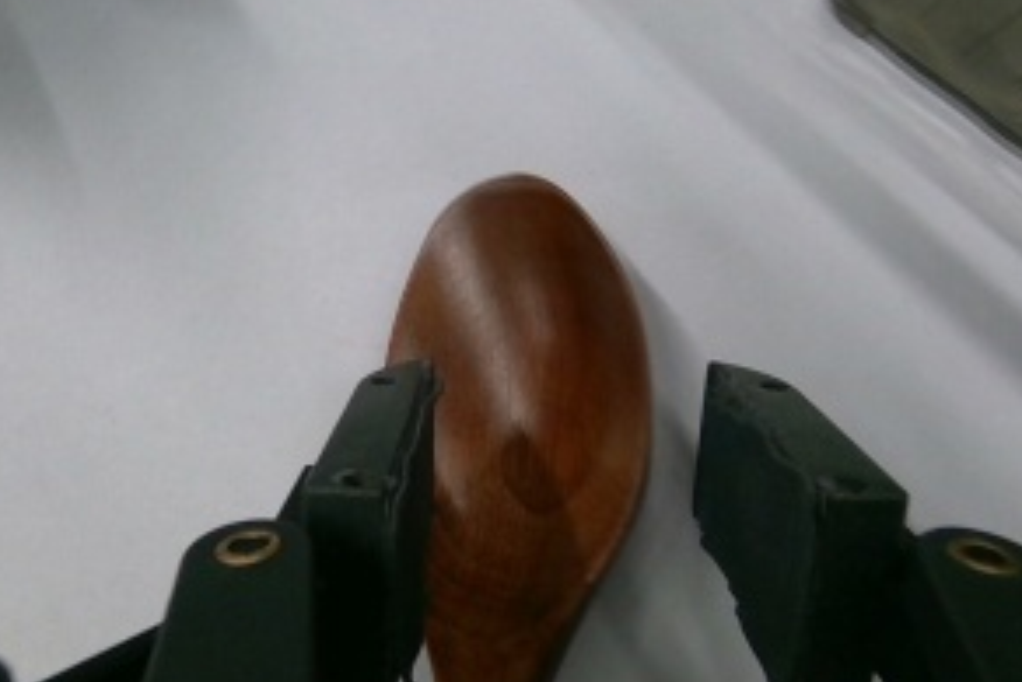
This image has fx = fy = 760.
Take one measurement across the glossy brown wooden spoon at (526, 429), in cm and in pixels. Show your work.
Actual span ≈ 6.2 cm
Edges: (492, 178), (559, 663)
Span in pixels = √((559 − 492)² + (663 − 178)²) = 490 px
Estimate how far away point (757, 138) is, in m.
0.137
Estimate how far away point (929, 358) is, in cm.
11.5
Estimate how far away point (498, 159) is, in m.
0.144
